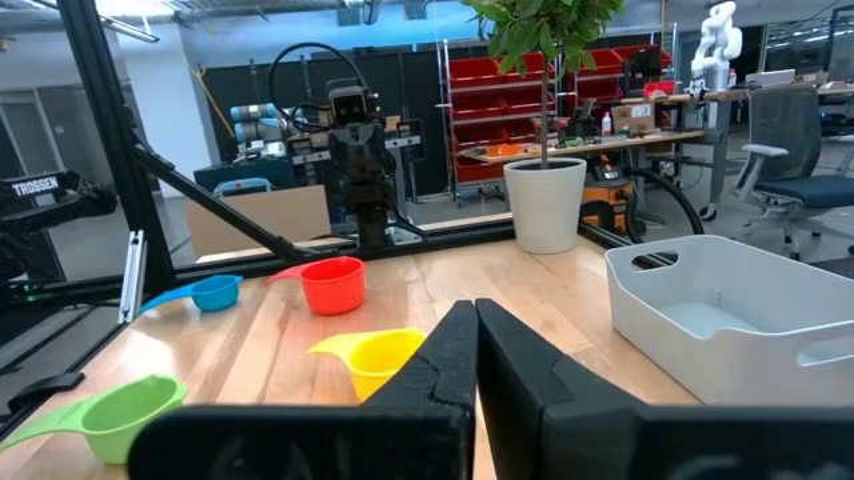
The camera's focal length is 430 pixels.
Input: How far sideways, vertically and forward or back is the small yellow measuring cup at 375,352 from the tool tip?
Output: 0.060m left, 0.183m down and 0.247m forward in the gripper frame.
